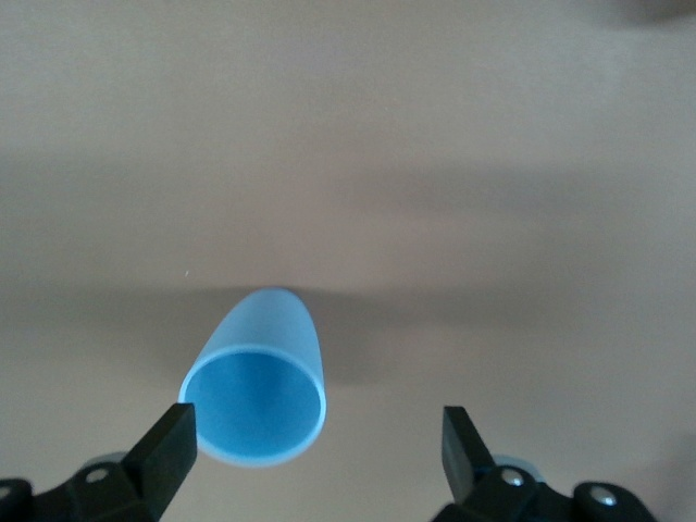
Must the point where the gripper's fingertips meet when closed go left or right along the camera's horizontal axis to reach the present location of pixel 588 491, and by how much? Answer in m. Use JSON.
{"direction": "right", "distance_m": 0.066}

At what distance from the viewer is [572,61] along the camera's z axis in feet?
0.90

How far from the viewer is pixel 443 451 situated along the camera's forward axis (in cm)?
14.7

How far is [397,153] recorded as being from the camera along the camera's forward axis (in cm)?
28.8

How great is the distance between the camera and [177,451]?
133mm

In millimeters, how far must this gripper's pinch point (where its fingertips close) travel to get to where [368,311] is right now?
168

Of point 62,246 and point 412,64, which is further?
point 62,246

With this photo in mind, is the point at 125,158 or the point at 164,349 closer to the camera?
the point at 125,158

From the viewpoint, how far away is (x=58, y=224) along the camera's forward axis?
289 mm

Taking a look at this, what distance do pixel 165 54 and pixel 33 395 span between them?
11.21 inches

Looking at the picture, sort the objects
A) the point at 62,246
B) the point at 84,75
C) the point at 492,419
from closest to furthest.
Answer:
the point at 84,75 → the point at 62,246 → the point at 492,419

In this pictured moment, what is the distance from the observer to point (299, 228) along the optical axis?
30.2 centimetres

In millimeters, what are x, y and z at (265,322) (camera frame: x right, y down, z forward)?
(-51, 36, 251)

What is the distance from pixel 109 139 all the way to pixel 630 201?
0.37 m

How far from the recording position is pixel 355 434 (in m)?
0.37

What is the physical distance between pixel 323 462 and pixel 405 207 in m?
0.24

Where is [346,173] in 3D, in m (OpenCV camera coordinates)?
(-0.003, -0.062, 0.290)

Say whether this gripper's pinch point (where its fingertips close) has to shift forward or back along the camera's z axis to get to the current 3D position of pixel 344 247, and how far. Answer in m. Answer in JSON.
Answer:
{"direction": "forward", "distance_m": 0.145}

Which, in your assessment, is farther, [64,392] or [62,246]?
[64,392]

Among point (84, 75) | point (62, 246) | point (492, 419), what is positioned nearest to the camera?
point (84, 75)

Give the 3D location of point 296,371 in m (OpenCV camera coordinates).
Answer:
(-0.040, 0.079, 0.305)

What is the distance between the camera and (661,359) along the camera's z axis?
365 mm

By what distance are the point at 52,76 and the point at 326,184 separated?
18.1 centimetres

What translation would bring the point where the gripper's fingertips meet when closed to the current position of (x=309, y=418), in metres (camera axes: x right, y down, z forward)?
(-0.014, 0.033, 0.087)

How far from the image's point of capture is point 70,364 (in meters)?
0.33

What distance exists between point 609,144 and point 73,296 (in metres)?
0.40

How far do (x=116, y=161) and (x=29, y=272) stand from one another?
108mm
